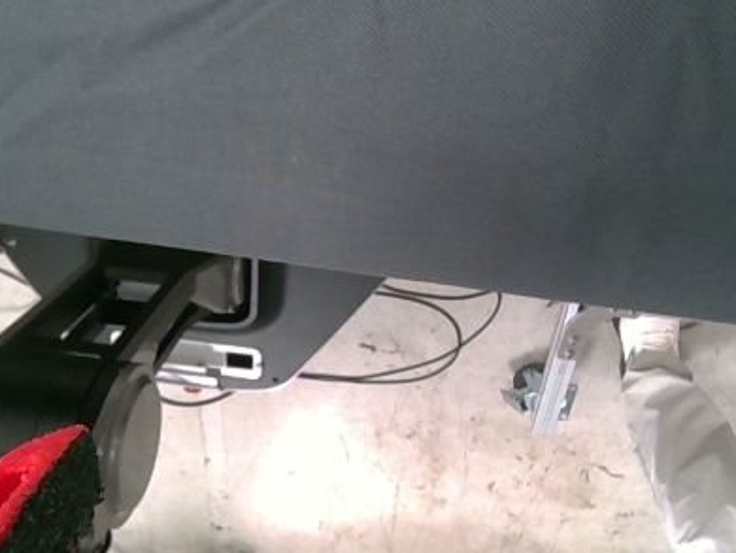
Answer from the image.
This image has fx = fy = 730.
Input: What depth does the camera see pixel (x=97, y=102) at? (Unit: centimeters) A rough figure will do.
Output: Estimated at 21 cm.
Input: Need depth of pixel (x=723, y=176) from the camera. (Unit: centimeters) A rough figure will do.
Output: It's 21 cm away.
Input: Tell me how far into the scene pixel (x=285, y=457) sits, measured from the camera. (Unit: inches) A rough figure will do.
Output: 63 in, roughly.
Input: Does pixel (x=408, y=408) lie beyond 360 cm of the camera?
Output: no
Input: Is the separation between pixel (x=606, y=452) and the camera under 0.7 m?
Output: no
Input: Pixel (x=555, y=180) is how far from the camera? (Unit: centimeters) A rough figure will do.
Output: It's 21 cm away.
